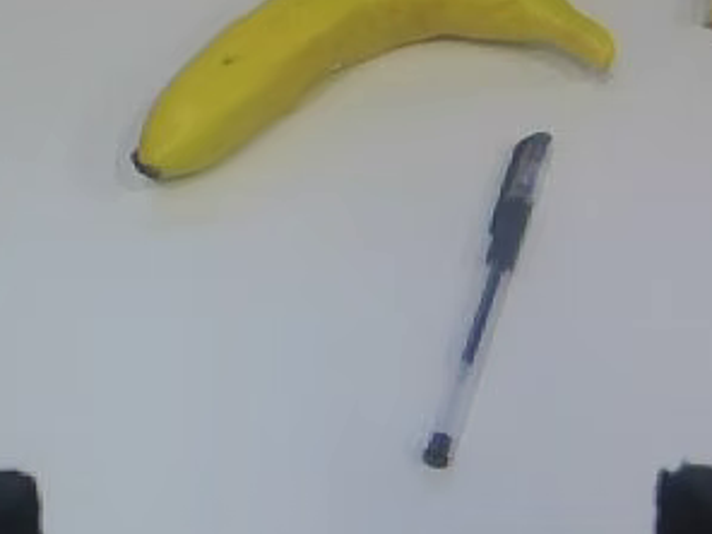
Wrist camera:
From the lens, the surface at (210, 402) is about 391 mm away.
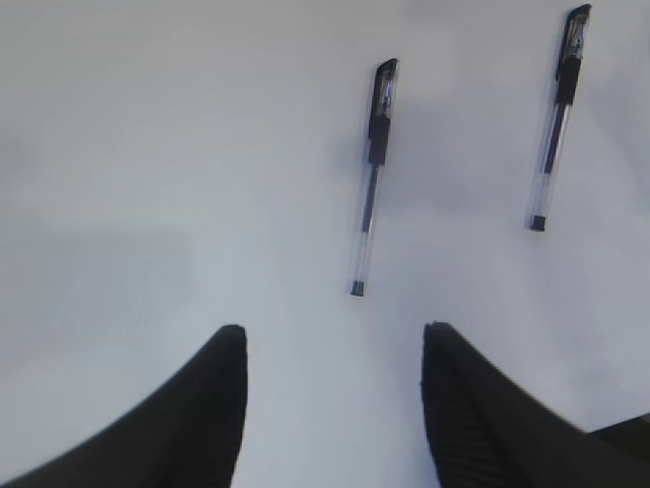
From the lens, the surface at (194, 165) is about 316 mm away.
